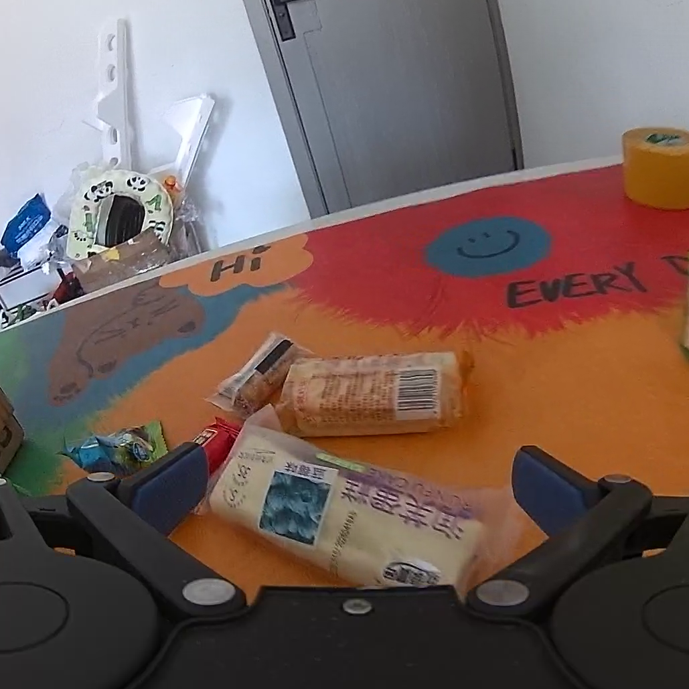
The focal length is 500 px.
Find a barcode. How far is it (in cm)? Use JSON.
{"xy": [418, 391], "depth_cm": 22.1}
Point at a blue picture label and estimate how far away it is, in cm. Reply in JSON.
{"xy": [296, 506], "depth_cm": 18.0}
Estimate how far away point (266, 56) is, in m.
1.539
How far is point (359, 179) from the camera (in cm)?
182.9
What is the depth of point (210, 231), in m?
1.891
